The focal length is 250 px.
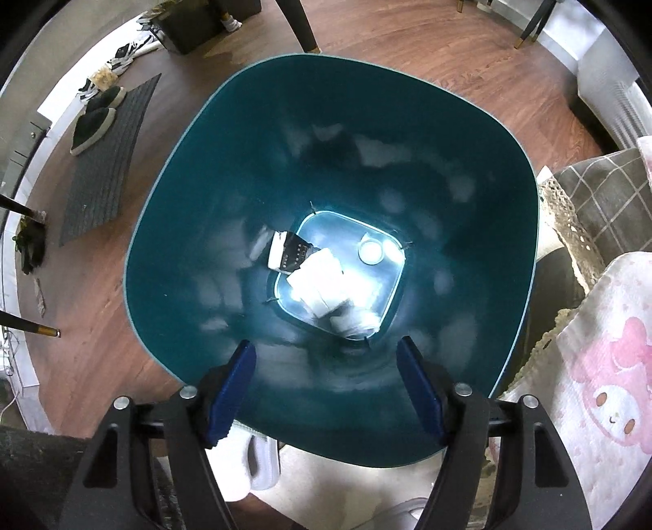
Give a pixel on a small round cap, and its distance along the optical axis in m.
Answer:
(371,251), 0.388 m

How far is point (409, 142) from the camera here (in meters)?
0.18

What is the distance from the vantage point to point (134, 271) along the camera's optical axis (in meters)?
0.12

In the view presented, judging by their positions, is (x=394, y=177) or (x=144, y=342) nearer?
(x=144, y=342)

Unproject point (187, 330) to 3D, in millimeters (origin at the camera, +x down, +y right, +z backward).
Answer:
(39, -99, -157)

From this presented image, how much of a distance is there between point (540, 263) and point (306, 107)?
1.091 feet

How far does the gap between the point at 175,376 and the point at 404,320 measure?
288 millimetres

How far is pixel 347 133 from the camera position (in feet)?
0.67

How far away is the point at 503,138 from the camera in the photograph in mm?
114

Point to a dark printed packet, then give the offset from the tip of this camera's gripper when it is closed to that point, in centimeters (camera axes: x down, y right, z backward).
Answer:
[291, 254], offset (-6.4, -4.7, -21.0)

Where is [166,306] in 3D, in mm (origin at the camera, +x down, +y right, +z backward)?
(22, -111, -148)

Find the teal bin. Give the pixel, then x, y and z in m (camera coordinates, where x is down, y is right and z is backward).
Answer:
[171,228], at (-0.033, -0.107, -0.148)

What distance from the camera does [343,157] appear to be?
24.9 cm

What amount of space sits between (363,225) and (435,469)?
1.558 feet

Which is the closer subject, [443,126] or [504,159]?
[504,159]

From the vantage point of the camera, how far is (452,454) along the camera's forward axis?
0.05 m

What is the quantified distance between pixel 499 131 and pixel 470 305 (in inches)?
5.07

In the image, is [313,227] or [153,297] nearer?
[153,297]

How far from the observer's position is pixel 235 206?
0.22 m

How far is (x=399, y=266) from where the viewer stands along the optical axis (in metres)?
0.38
